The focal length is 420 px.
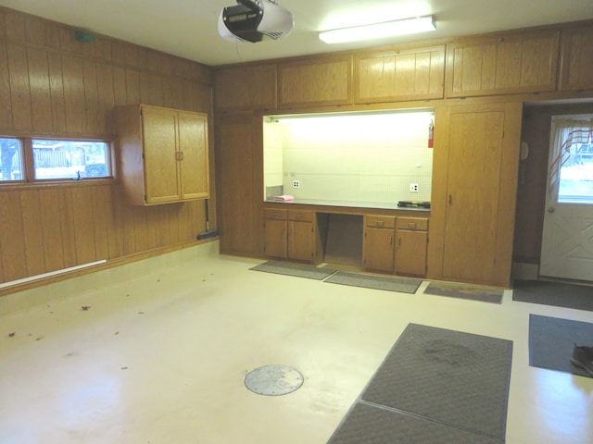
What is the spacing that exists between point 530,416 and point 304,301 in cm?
236

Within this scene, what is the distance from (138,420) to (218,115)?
4.74 metres

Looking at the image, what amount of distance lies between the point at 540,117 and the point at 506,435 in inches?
159

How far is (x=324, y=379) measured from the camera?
2.80 metres

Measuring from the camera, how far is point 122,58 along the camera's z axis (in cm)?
488

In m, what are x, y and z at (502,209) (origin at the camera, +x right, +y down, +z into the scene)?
(2.29, -0.14, 4.62)

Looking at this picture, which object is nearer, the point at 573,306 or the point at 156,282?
the point at 573,306

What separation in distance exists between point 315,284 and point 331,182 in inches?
68.2

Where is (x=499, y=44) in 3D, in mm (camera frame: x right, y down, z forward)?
(2172, -1895, 4441)

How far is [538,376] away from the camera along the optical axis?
2824 millimetres

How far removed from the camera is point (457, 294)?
4.52 m

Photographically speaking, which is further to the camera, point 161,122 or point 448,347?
point 161,122

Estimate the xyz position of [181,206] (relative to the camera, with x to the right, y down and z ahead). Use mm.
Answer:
(-1618, -214, 5836)

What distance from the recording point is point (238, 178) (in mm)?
6184

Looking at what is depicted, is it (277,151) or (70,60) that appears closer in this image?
(70,60)

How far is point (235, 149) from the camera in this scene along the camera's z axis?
615 centimetres

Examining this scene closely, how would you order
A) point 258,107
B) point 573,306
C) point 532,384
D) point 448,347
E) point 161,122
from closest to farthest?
point 532,384, point 448,347, point 573,306, point 161,122, point 258,107

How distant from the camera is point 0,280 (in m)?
3.88

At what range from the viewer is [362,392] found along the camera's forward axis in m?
2.64

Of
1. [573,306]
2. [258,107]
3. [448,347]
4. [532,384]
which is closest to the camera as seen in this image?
[532,384]

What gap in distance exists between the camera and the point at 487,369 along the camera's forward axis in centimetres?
292

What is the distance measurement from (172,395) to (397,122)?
4.28 metres

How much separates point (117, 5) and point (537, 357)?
4.57m
